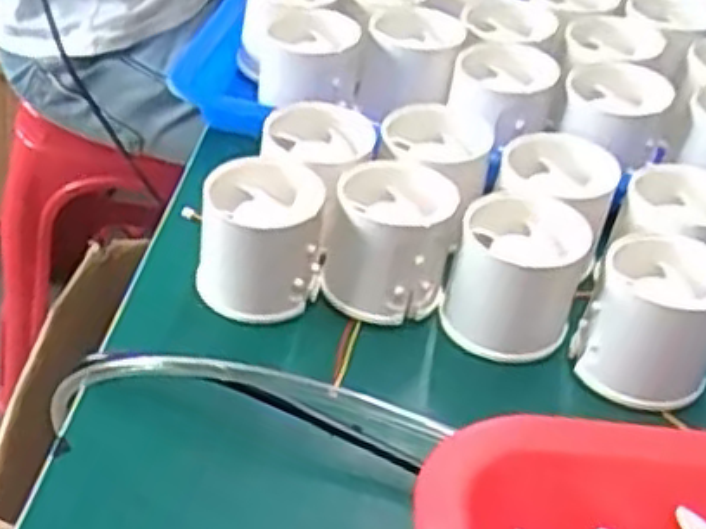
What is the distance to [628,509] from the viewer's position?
28.5cm

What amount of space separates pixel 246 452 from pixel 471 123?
0.202 metres

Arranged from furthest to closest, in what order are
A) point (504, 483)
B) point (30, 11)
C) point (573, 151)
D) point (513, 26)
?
1. point (30, 11)
2. point (513, 26)
3. point (573, 151)
4. point (504, 483)

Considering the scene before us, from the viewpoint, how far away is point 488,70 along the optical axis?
1.872 feet

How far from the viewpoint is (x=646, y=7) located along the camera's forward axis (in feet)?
2.058

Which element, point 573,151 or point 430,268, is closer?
point 430,268

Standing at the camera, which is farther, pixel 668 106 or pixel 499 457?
pixel 668 106

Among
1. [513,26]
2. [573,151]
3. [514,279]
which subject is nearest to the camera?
[514,279]

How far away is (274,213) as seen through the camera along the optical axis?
46.1 centimetres

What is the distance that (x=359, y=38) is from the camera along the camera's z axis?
1.862 ft

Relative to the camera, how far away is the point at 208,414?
418mm

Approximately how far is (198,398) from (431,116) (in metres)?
0.188

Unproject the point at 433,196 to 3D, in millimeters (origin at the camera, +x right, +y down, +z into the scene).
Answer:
(34, -29, 466)

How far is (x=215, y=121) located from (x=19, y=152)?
2.182ft

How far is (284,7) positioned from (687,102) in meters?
0.219

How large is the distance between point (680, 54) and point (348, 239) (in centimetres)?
25.4

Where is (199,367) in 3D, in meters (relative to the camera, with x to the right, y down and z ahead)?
(-0.057, 0.038, 0.379)

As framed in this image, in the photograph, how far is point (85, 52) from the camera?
99.4cm

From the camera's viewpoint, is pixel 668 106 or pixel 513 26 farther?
pixel 513 26

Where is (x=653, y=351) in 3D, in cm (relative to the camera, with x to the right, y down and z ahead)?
(12.1, 3.6, 43.7)

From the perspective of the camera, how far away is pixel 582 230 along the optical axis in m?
0.448

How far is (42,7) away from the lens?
0.963 meters

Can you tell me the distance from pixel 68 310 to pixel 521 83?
0.515 meters
